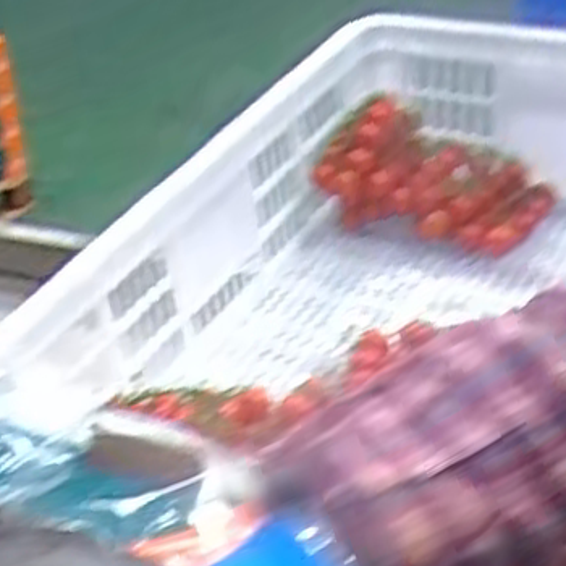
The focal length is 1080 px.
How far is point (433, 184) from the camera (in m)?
0.958
